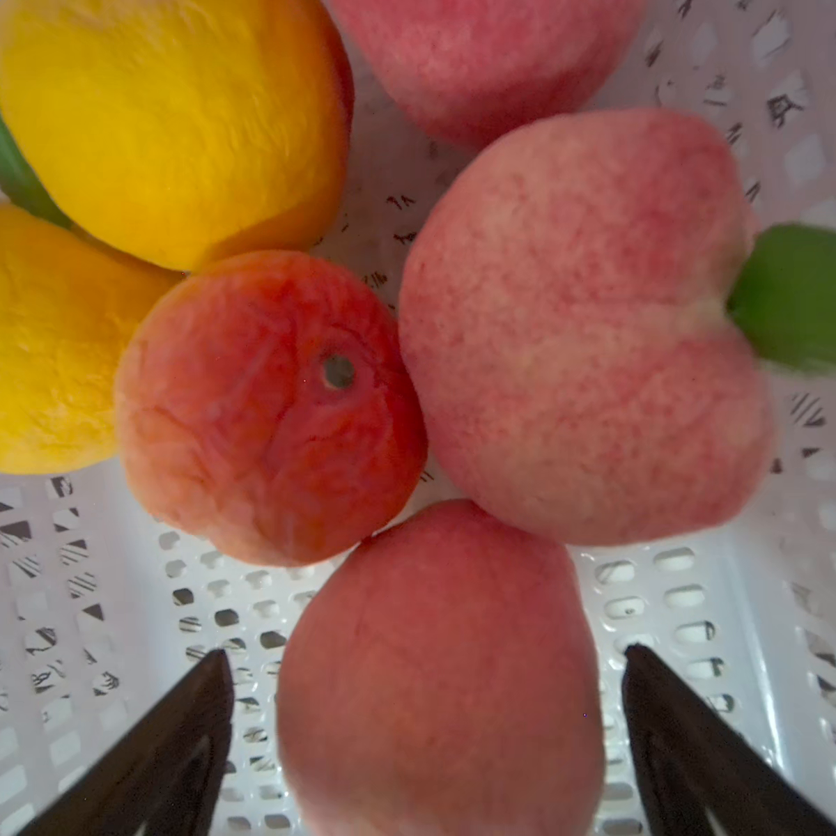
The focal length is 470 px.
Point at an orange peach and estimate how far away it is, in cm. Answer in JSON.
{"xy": [439, 733], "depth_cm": 7.9}
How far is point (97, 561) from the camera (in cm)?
16.0
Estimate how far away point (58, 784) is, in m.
0.19
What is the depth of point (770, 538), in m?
0.12
